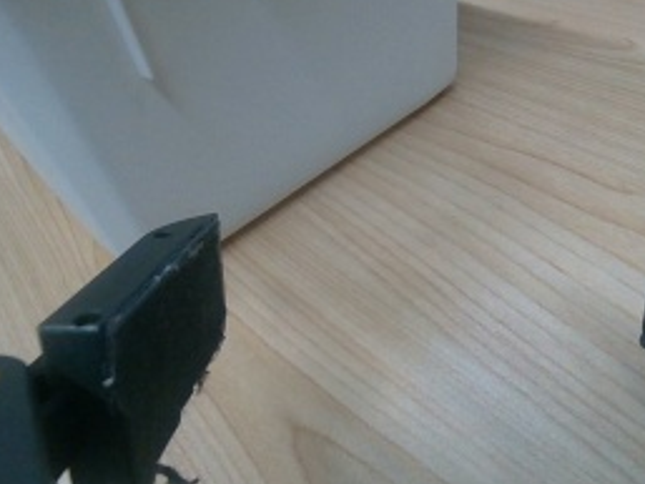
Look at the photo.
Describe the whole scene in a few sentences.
A large whitish-grey object with smooth sides and a rounded corner fills much of the upper left, resting on a light brown surface with visible wood grain. A black gripper finger with worn, ragged edges reaches in from the lower left, and a small bit of something dark shows at the right edge. The rest of the surface in view is mostly bare.
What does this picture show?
A black gripper finger is in front of a pale, smooth box-like object standing on a light wood-grain surface.
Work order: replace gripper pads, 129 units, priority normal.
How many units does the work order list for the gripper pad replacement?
The work order lists 129 units.
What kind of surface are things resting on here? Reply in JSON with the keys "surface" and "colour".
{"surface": "wood-grain", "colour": "light brown"}
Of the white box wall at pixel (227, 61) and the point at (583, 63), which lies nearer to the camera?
the white box wall at pixel (227, 61)
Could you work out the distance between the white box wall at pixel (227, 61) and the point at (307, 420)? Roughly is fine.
98 millimetres
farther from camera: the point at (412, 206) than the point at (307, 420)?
yes
